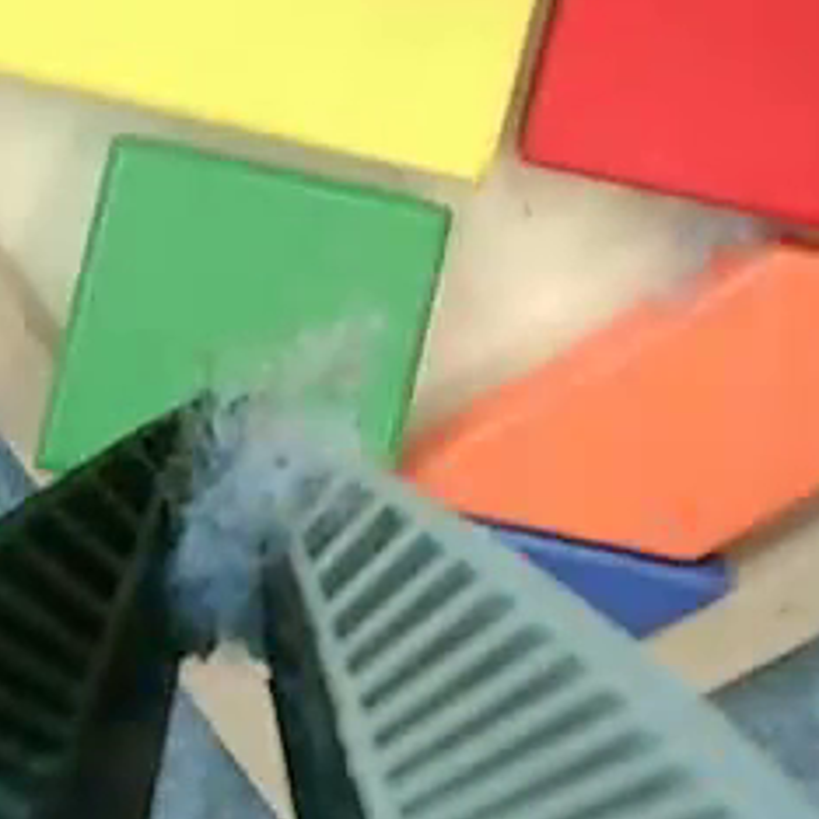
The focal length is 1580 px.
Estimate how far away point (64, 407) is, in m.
0.163
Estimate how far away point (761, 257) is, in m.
0.158
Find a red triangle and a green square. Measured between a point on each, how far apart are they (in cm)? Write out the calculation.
Red triangle: at (789, 33), depth ≈ 15.2 cm
Green square: at (222, 260), depth ≈ 16.0 cm
Gap in the image plane ≈ 5.9 cm
Depth gap = 16.0 - 15.2 = 0.8 cm
Straight-line distance = sqrt(gap in the image plane^2 + depth gap^2) = sqrt(5.9^2 + 0.8^2) = 6.0 cm
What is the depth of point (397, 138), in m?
0.156
